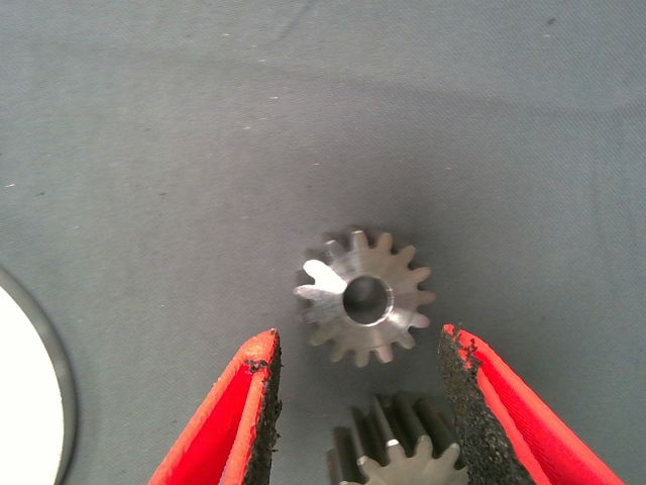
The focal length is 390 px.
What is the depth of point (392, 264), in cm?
11.8
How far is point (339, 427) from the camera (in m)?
0.152
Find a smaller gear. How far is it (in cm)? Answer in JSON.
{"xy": [402, 444], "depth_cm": 12.8}
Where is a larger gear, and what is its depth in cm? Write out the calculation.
Location: (357, 267)
Opposite edges: (350, 239), (386, 361)
Size in pixels = √((386 − 350)² + (361 − 239)²) = 127 px
True size ≈ 4.0 cm
Depth = focal length × true size ÷ size in pixels = 390 × 4.0 ÷ 127 = 12.3 cm
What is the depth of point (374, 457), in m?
0.123
